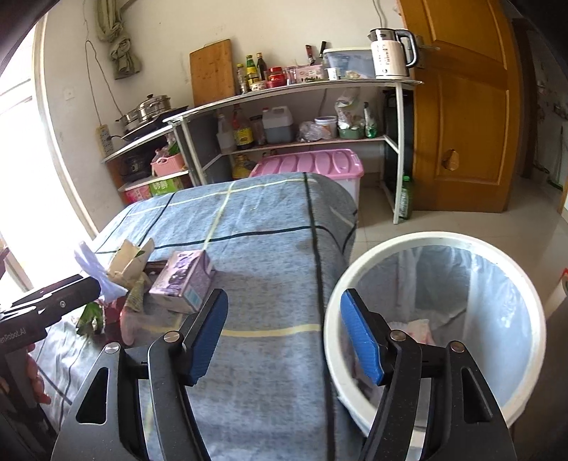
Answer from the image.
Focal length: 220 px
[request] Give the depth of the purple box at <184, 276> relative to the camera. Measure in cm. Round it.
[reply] 21 cm
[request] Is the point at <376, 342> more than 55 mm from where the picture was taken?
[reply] Yes
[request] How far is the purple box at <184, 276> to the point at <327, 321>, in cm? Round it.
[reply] 15 cm
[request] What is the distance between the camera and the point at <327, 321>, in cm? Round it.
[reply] 18 cm
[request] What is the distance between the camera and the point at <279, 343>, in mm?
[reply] 177 mm
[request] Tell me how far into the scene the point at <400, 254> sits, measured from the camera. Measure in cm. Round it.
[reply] 24 cm
